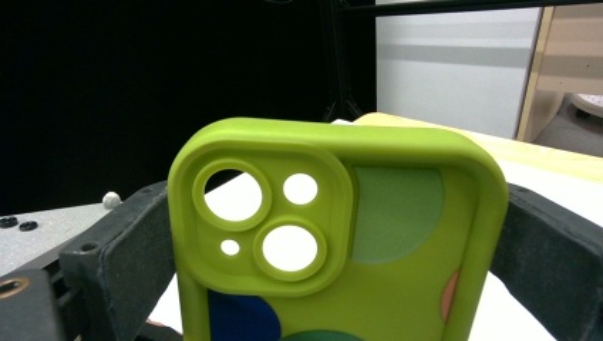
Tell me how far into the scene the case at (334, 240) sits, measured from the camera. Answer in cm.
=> Its depth is about 7.2 centimeters.
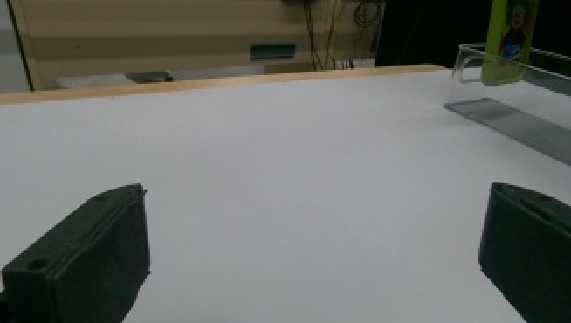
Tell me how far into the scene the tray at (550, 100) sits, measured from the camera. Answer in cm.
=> Its depth is about 36.8 centimeters.
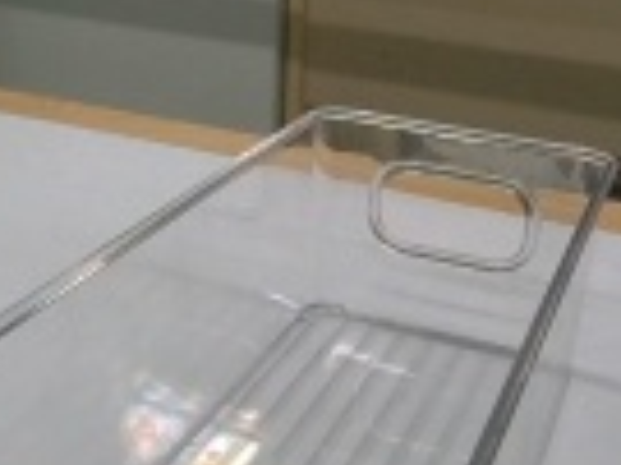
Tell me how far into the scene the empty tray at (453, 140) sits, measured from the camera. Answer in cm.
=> Its depth is about 32.0 centimeters.
